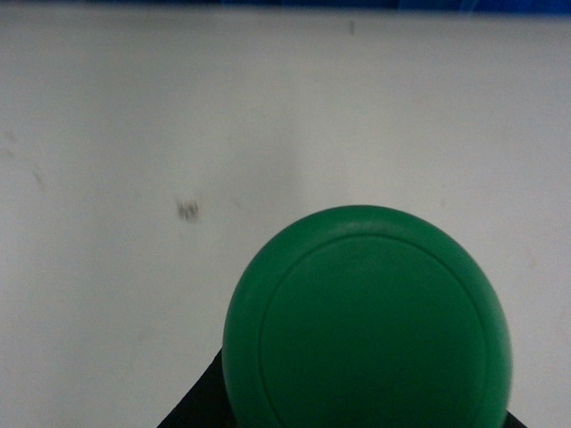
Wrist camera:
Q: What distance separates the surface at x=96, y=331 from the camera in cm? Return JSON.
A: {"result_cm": 20.8}
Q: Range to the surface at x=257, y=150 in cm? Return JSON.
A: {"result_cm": 27.6}
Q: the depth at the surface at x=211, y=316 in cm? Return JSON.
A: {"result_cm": 21.3}
